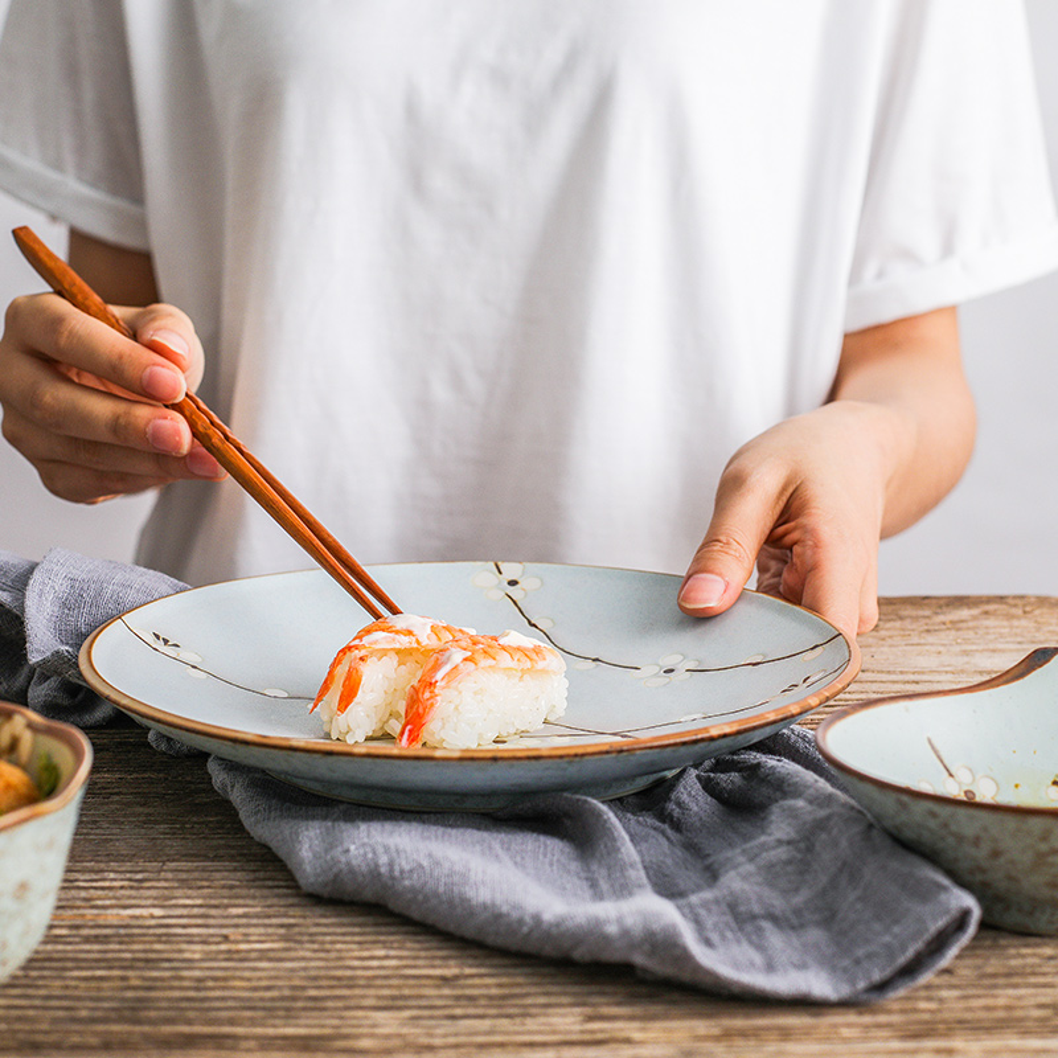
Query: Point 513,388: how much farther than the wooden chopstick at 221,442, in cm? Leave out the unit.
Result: 20.8
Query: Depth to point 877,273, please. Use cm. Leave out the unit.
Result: 87.1
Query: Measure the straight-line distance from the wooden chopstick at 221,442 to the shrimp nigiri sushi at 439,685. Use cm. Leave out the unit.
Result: 15.5
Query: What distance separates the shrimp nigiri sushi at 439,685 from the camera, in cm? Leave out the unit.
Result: 53.0
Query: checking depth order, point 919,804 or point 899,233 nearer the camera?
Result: point 919,804
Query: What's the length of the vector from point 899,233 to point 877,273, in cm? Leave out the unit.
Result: 2.4
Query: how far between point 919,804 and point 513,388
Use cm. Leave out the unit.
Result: 44.0
